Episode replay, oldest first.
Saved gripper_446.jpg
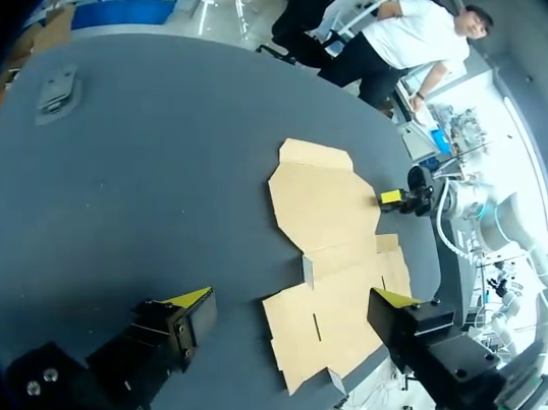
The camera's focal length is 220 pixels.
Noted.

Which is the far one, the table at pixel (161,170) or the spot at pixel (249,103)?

spot at pixel (249,103)

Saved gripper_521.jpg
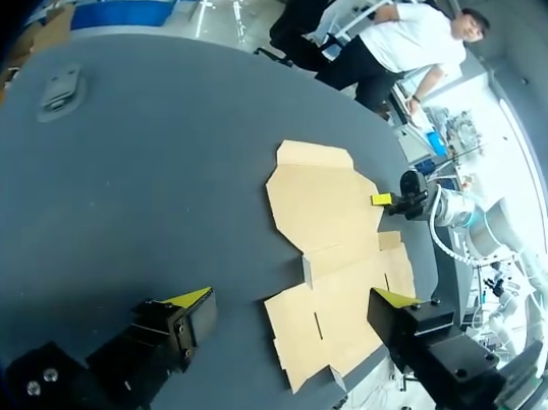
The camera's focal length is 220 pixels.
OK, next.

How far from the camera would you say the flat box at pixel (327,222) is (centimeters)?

33.5

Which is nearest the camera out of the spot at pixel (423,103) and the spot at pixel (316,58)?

spot at pixel (316,58)

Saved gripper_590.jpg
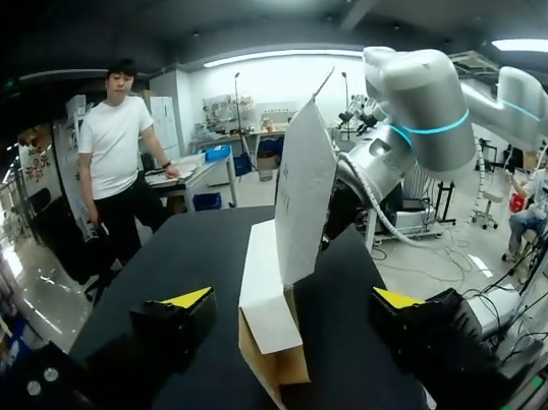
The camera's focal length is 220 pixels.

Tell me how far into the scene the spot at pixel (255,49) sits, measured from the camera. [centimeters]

345.5

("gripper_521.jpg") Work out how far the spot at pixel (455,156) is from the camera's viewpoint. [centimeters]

297.5

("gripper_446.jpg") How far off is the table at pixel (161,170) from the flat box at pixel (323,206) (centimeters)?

24.1

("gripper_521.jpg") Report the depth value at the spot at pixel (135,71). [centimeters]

23.1

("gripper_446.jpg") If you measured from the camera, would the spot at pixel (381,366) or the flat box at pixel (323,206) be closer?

flat box at pixel (323,206)

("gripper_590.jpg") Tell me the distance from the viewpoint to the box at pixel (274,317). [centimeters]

14.4

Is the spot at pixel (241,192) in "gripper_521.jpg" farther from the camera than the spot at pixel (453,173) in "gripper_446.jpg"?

no

